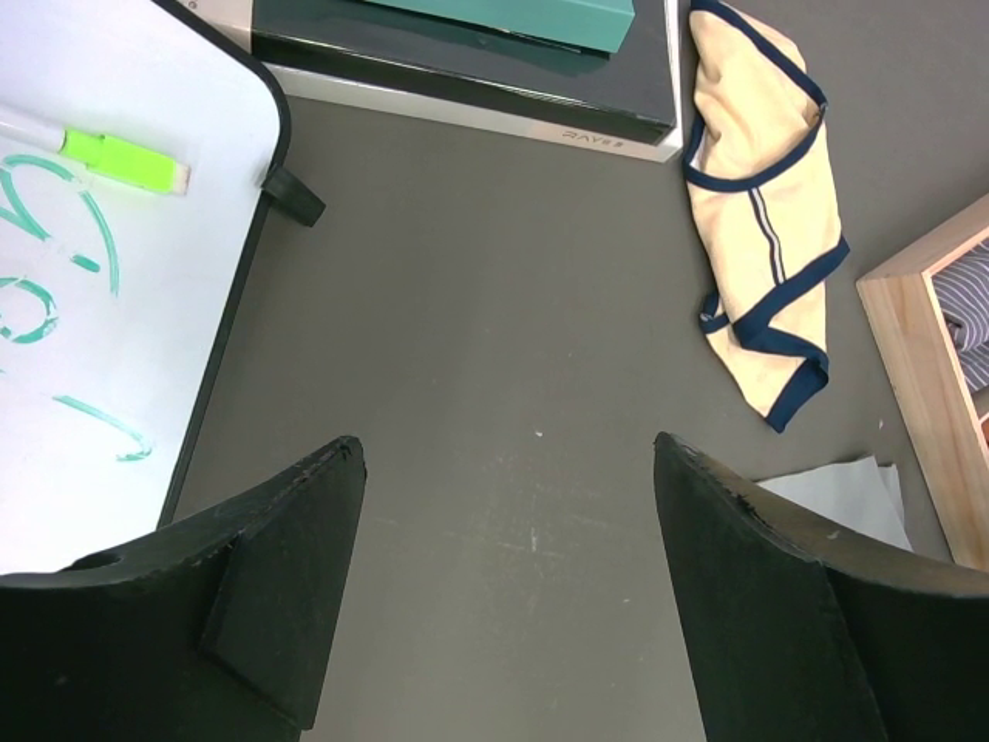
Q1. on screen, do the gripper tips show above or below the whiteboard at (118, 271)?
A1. below

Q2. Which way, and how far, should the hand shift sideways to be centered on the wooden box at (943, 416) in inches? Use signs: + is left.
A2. -12.1

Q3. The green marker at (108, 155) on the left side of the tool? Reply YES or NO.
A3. YES

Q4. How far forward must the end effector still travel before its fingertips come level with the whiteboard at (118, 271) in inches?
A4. 3.5

